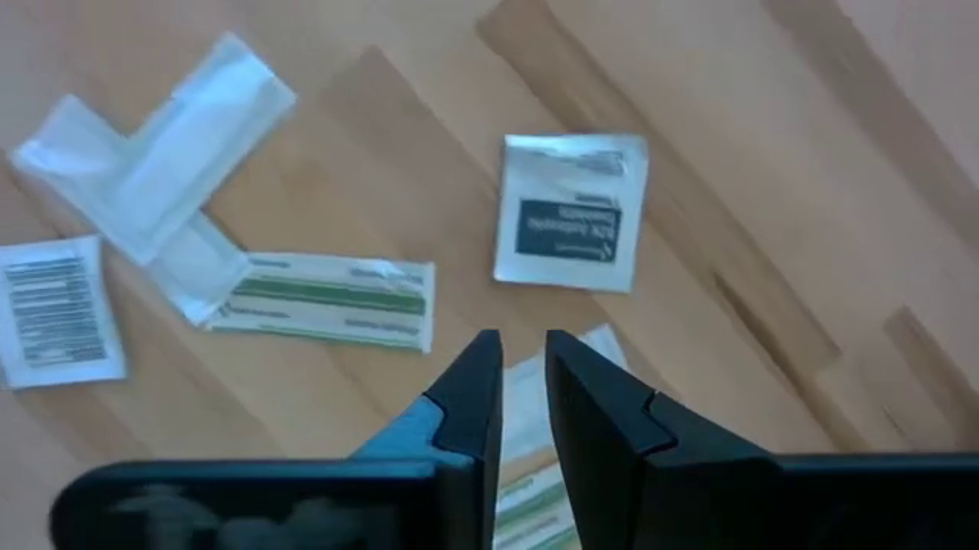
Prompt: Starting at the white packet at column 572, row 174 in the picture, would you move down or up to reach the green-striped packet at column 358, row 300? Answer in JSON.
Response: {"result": "down"}

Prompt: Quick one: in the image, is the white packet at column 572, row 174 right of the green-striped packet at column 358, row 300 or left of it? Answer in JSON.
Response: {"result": "right"}

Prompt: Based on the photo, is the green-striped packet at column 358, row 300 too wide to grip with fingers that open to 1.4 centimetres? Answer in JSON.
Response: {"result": true}

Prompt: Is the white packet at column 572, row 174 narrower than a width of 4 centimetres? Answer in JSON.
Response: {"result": false}

